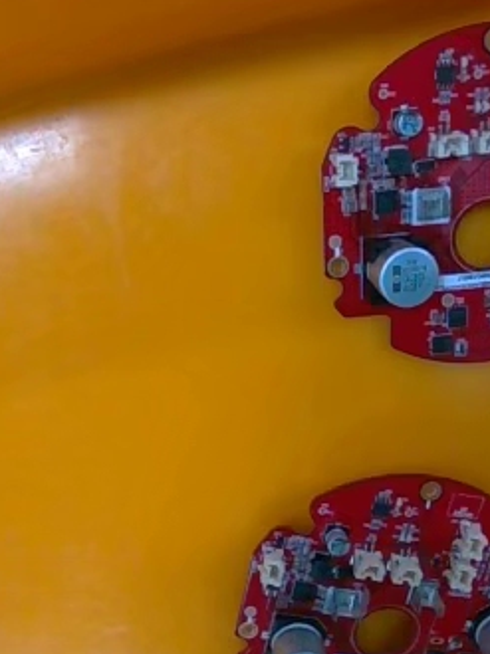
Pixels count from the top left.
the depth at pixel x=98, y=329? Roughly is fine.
22 cm.
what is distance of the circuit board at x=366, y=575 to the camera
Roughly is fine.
22 cm.
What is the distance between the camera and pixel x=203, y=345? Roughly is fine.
22 cm.
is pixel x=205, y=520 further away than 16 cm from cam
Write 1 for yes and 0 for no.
1
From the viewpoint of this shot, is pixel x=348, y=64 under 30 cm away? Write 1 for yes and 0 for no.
1
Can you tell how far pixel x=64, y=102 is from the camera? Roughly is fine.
21 cm.
